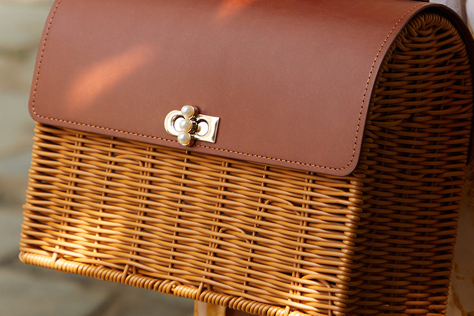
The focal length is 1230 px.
Prompt: What distance separates the surface at (107, 5) from the brown leather flap at (215, 59)?
Response: 9.7 cm

Prompt: Using depth, how far is the turn-lock clasp at (191, 125) from the handbag at (254, 141)?
Response: 4.4 cm

Prompt: Find the distance between the brown leather flap and the camera.
Response: 82.5 cm

Prompt: Along the viewing direction, how far away is the surface at (72, 252)?
Response: 86.9 cm

Prompt: The turn-lock clasp at (191, 125) is how far from the camera?
Response: 81.8 cm

Prompt: distance camera the surface at (303, 283)
Response: 79.1 cm

